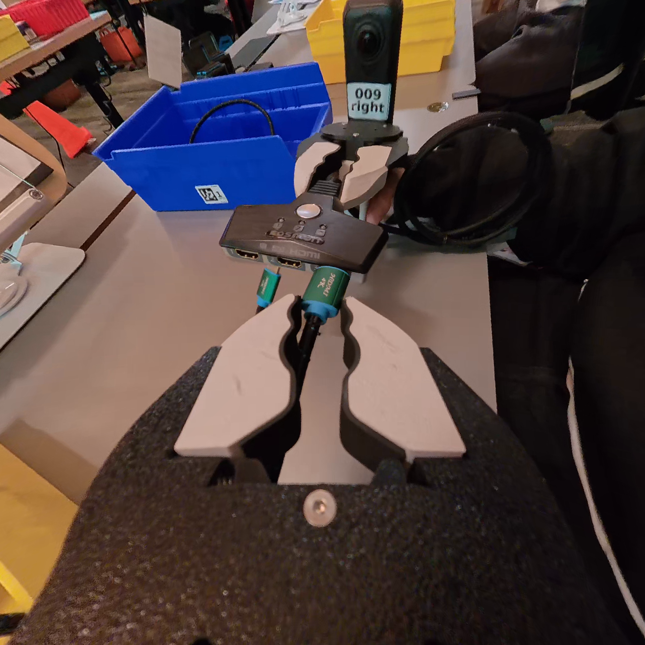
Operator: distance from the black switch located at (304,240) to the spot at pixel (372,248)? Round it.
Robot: ~4 cm
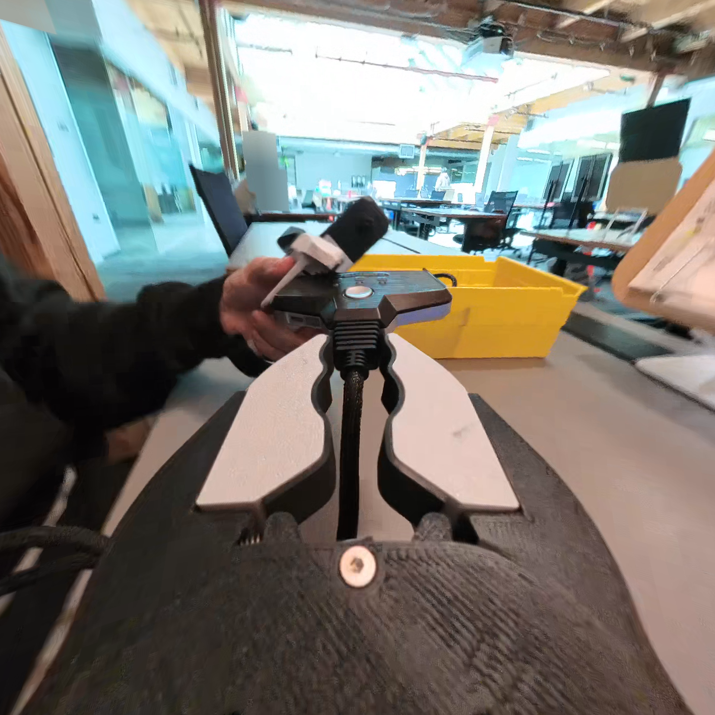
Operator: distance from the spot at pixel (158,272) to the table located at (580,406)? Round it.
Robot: ~433 cm
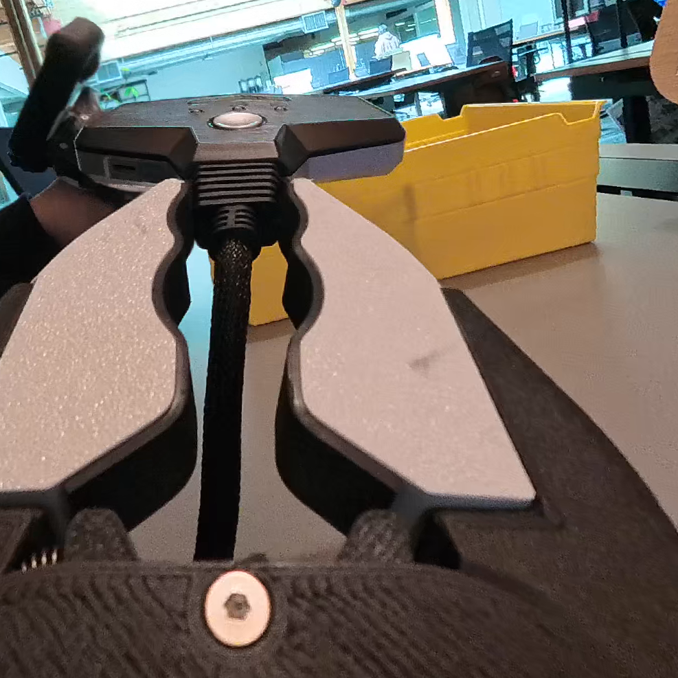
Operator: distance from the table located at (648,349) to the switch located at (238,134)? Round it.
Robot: ~24 cm
